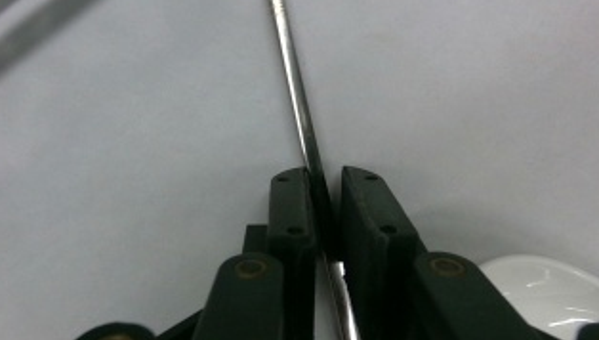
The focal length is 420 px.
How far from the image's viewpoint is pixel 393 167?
109 millimetres

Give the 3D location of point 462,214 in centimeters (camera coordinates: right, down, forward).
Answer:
(4.3, 1.2, 11.1)

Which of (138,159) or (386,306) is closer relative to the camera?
(386,306)

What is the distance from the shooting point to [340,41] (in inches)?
4.17

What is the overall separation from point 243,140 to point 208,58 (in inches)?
0.88

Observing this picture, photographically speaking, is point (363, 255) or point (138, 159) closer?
point (363, 255)

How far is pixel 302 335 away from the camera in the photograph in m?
0.074

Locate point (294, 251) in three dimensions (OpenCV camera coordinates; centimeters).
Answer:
(-0.1, 1.4, 7.1)

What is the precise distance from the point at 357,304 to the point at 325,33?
0.216ft

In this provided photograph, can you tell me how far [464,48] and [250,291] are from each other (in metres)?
0.084

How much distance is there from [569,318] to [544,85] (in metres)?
0.058

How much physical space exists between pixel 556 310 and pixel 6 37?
14.6 centimetres

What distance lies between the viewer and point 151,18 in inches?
4.05

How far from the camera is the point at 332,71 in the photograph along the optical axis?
106mm

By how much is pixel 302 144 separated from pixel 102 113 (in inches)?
2.03

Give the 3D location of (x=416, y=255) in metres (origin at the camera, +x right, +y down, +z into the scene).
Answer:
(0.021, 0.015, 0.073)

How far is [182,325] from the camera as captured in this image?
0.066m

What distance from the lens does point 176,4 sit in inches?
4.06

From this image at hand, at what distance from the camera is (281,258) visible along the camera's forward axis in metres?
0.072

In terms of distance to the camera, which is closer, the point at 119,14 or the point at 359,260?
the point at 359,260

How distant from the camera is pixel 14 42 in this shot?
101 mm
